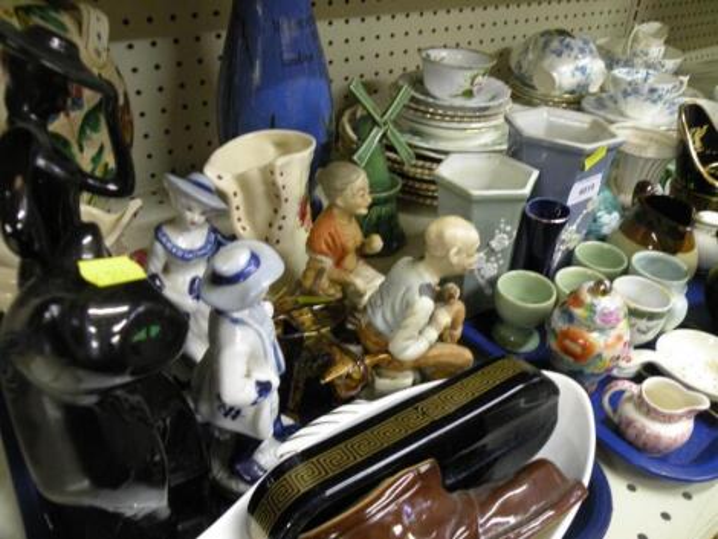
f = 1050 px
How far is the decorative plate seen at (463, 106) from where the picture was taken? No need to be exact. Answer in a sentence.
Measured from the camera, the decorative plate seen at (463, 106) is 132 centimetres away.
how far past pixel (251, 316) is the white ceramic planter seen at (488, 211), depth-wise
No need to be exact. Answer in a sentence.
Relative to the camera, the white ceramic planter seen at (488, 211) is deeper than pixel (251, 316) by 24 centimetres.
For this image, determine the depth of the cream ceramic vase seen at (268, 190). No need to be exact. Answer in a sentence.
From the lens, the cream ceramic vase seen at (268, 190) is about 103 centimetres away.
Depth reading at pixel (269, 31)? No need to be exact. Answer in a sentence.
Pixel (269, 31) appears at a camera distance of 112 centimetres.
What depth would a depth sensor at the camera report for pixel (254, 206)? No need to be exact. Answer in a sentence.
The z-distance from the camera to pixel (254, 206) is 103 centimetres.
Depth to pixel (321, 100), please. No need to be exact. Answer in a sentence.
The depth at pixel (321, 100) is 118 centimetres.
